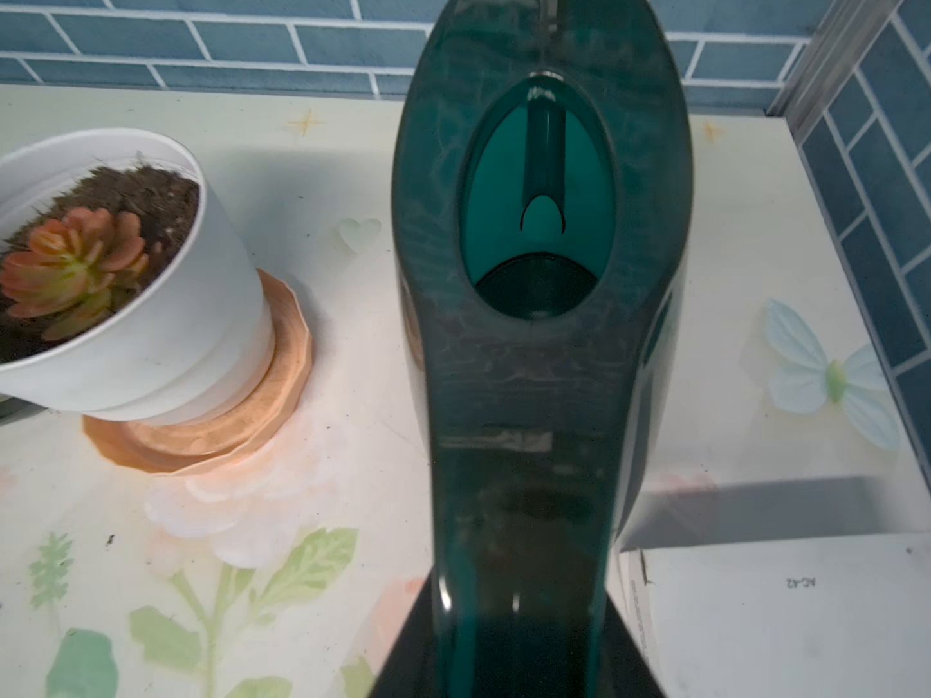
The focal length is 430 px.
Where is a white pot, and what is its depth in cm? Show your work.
Pixel: (174, 358)
Opposite edges: (74, 132), (74, 411)
Apparent size = 411 - 132 = 279 px
True size ~ 13.6 cm
Depth = focal length * true size / apparent size = 430 * 13.6 / 279 = 21.0 cm
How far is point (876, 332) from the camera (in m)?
0.363
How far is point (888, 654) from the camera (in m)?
0.195
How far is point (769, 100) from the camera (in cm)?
44.7
